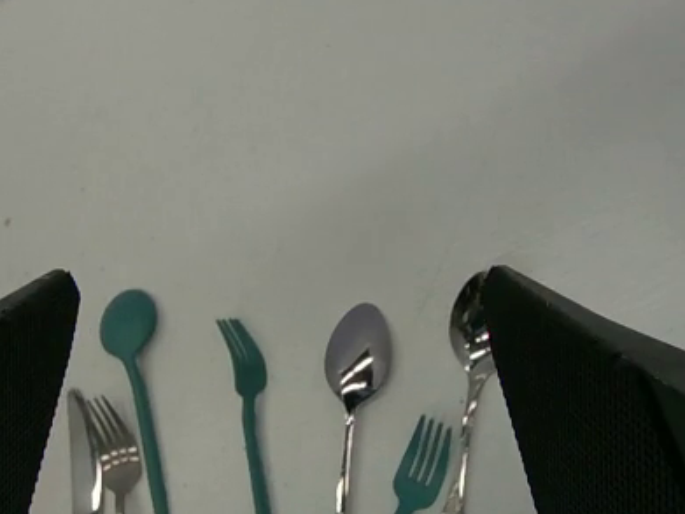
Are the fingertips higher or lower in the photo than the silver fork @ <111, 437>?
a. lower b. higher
b.

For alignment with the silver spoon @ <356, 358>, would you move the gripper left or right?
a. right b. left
a.

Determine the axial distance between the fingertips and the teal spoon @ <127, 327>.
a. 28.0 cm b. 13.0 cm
b.

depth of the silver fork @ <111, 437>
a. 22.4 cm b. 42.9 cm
b.

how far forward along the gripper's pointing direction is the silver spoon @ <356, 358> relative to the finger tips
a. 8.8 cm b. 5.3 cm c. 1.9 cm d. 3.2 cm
a.

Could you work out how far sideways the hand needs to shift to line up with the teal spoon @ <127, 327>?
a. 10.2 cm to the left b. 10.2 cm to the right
a.

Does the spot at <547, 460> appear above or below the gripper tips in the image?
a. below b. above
a.

